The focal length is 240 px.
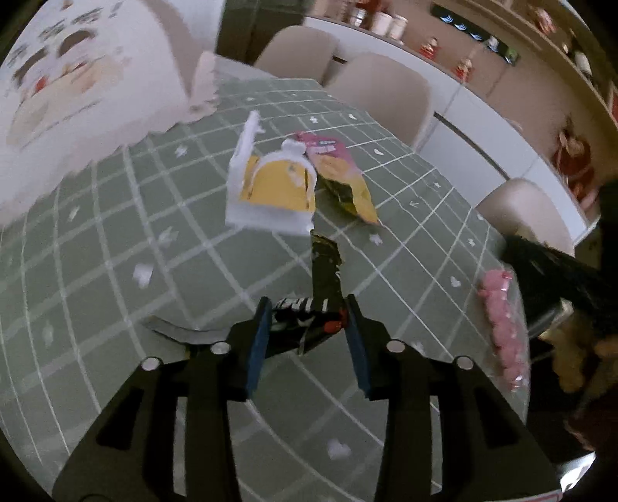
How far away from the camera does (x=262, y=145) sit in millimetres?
244

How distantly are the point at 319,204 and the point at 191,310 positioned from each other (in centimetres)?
14.2

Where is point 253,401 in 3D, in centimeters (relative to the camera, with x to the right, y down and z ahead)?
(-3.1, 8.9, 11.2)

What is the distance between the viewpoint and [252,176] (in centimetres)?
15.3

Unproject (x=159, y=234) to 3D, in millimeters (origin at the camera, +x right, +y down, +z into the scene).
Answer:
(-109, -8, 151)

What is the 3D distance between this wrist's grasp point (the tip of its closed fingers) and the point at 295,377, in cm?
4.5

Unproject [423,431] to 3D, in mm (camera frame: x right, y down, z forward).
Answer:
(28, 45, 39)

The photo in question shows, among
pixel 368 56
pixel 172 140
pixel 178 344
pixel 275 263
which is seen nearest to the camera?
pixel 178 344

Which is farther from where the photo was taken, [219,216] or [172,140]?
[172,140]

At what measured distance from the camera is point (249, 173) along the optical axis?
0.494 feet

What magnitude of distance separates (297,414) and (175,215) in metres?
0.164

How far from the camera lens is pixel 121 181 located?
0.163m

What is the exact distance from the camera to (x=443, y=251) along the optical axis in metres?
0.235

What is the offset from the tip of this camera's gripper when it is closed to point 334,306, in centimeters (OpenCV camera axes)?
(1.3, -0.7, -2.2)

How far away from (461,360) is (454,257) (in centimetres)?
21.2

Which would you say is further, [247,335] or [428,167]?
[428,167]

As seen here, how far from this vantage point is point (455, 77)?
24.20 inches

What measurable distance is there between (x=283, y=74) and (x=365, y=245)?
109.9 cm

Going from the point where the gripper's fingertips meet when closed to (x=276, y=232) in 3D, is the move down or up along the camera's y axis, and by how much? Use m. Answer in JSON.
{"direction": "up", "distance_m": 0.045}

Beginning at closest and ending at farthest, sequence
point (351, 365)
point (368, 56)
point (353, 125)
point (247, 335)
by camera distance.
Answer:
point (247, 335) → point (351, 365) → point (353, 125) → point (368, 56)

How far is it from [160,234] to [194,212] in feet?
0.109

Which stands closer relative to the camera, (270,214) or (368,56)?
(270,214)

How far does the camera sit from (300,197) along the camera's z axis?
0.171m

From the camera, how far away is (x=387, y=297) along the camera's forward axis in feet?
0.591

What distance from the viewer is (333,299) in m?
0.112

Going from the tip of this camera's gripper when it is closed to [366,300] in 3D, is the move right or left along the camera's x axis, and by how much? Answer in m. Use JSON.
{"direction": "right", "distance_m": 0.045}

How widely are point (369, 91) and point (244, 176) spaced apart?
2.647ft
